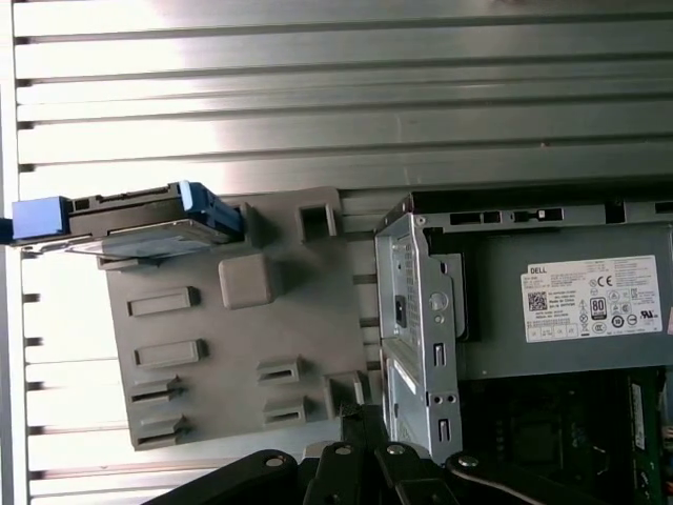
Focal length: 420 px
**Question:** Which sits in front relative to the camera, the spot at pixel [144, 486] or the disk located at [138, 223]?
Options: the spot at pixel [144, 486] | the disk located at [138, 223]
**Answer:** the disk located at [138, 223]

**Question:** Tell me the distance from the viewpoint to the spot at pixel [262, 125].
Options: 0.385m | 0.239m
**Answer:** 0.385m

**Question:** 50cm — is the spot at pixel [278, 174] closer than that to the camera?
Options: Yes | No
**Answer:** Yes

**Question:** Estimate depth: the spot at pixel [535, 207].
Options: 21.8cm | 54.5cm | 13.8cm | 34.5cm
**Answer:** 21.8cm

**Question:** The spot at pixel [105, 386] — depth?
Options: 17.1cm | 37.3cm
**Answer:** 37.3cm

